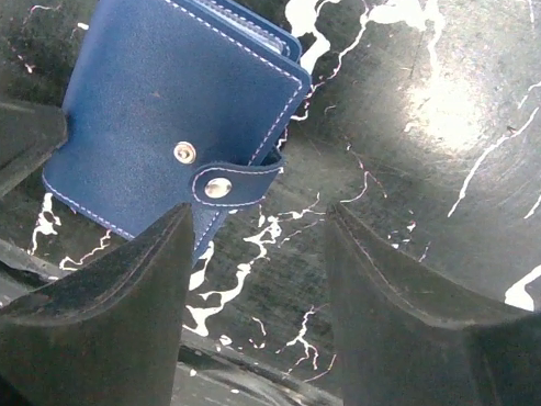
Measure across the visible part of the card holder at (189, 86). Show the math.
Real span ≈ 8.0 cm
Edge pixels: (73, 75), (277, 142)
Apparent span = sqrt((277 - 73)^2 + (142 - 75)^2) = 215 px
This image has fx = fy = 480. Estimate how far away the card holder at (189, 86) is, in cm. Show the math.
Depth = focal length * real span / apparent span = 480 * 8.0 / 215 = 17.9 cm
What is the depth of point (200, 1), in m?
0.158
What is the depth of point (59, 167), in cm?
19.4
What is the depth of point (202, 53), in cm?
15.9
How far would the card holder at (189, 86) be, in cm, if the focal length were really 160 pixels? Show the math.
Depth = focal length * real span / apparent span = 160 * 8.0 / 215 = 6.0 cm
